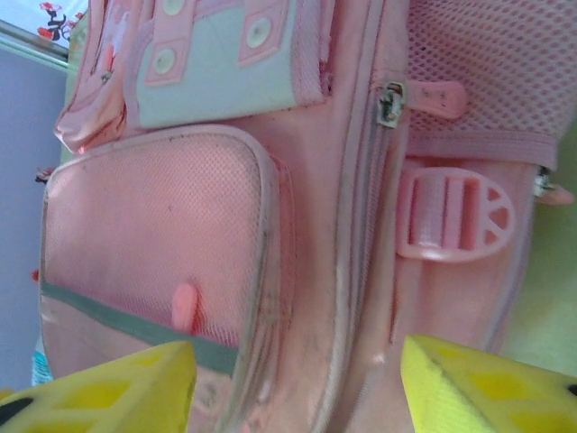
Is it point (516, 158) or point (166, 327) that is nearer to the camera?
point (516, 158)

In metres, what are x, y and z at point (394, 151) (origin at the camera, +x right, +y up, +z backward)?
(0.037, 0.024, -0.127)

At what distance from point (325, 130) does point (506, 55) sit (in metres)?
0.07

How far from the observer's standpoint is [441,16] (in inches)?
5.39

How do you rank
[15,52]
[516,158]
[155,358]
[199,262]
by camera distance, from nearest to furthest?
[155,358] → [516,158] → [199,262] → [15,52]

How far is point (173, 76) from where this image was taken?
0.577 feet

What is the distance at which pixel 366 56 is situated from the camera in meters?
0.12

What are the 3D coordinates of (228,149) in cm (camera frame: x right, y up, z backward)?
(-2.5, 2.7, -14.2)

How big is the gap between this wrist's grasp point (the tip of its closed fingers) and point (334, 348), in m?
0.04

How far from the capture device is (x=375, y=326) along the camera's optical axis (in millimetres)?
125

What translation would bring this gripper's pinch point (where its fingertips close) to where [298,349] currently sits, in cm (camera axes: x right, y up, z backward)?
(0.1, -1.3, -3.9)

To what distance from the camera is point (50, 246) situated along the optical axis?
0.821 ft

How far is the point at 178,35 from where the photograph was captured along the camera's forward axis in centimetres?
17.9

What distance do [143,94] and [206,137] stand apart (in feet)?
0.22

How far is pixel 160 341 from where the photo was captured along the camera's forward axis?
152mm

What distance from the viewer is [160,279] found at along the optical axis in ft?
0.54

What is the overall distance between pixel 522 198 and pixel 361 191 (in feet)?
0.18

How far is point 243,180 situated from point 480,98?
0.09m

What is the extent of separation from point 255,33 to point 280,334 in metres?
0.12

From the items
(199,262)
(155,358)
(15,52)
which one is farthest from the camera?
(15,52)

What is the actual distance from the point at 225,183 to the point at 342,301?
0.210ft

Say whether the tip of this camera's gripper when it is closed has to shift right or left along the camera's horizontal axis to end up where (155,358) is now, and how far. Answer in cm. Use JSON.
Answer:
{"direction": "left", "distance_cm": 3.3}

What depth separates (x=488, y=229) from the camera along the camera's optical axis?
0.382 feet

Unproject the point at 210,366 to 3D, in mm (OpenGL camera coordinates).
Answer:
(-30, -55, -128)

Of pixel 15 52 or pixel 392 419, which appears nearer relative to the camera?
pixel 392 419

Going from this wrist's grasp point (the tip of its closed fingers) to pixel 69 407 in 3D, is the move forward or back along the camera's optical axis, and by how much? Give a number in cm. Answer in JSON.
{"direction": "back", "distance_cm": 3.0}

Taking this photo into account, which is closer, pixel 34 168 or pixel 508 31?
pixel 508 31
